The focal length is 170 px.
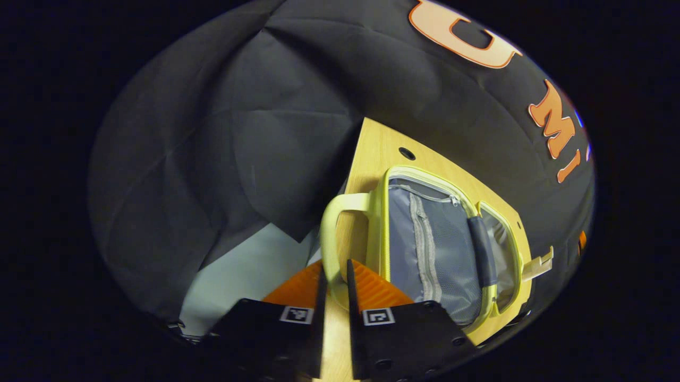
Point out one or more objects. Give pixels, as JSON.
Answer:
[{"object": "table", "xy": [372, 148]}, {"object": "suitcase", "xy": [435, 239]}]

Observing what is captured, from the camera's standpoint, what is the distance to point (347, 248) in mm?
157
